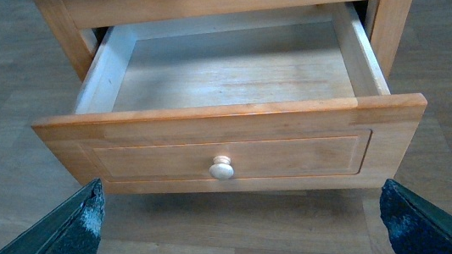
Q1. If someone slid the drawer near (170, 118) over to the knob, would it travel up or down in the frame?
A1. Down.

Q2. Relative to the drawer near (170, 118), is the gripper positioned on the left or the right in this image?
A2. Right.

